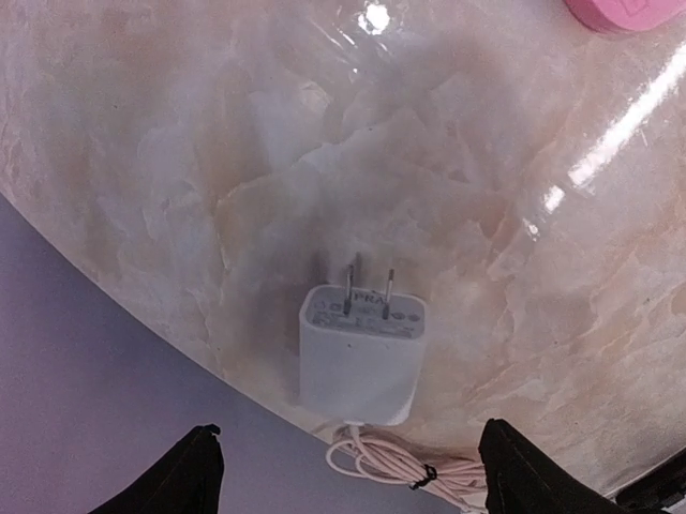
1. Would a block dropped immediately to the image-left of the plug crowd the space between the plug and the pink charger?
No
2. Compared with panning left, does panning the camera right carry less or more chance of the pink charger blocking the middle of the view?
More
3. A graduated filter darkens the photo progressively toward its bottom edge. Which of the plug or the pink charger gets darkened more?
The plug
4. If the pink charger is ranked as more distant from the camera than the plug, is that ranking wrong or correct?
Wrong
